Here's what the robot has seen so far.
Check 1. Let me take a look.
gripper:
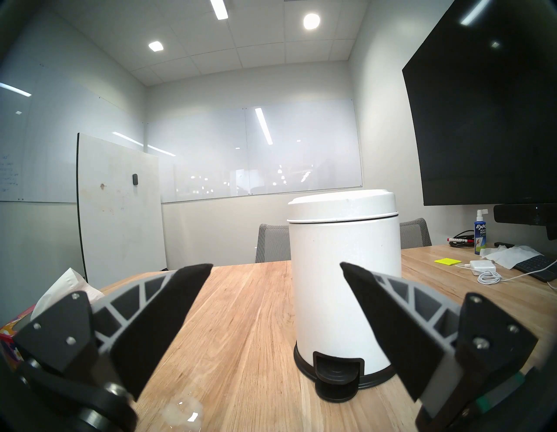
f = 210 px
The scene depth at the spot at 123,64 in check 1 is 2.4 m.
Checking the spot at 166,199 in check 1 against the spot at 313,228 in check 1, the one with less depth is the spot at 313,228 in check 1.
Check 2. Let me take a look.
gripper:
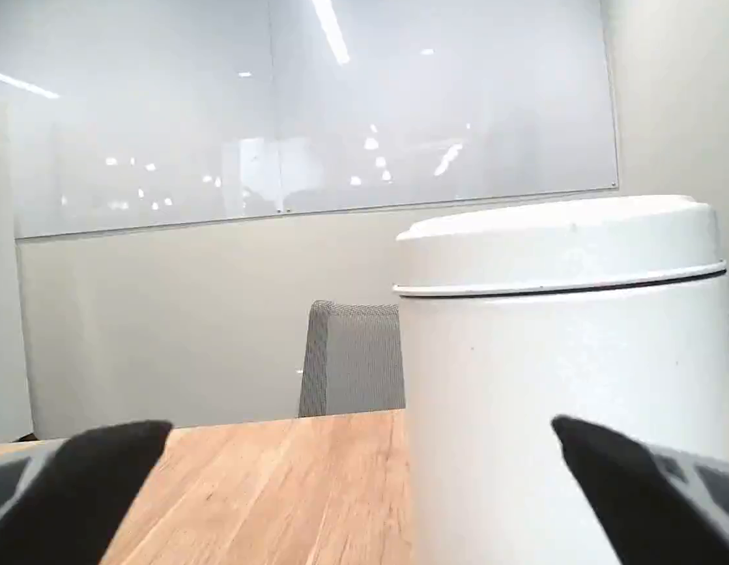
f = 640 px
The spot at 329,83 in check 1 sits 2.8 m from the camera.
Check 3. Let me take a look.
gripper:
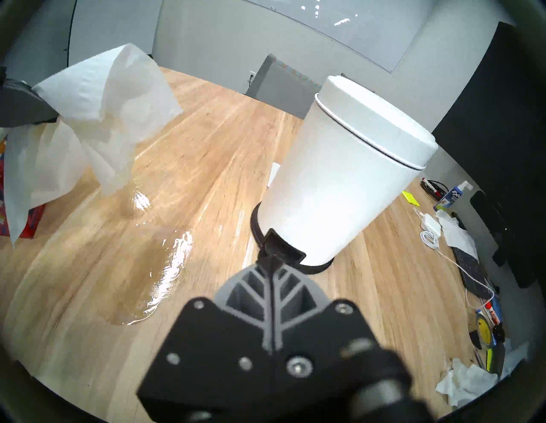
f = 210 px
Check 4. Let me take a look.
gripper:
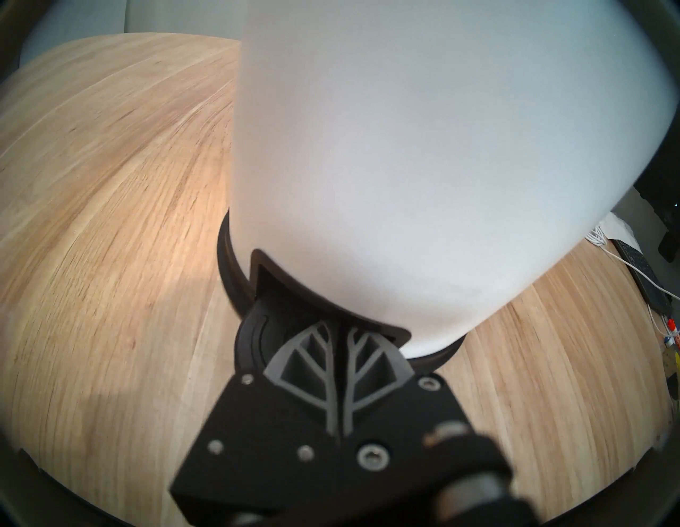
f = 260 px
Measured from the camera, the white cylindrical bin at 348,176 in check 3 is 0.2 m away.
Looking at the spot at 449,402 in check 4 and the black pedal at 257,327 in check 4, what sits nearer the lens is the spot at 449,402 in check 4.
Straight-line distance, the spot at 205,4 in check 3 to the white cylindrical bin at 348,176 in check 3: 2.9 m.
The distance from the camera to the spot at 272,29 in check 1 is 2.2 m.
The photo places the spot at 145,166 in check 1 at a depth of 2.5 m.
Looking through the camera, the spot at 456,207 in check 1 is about 1.1 m away.
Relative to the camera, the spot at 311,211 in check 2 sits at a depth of 2.8 m.
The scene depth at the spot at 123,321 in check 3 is 0.2 m.
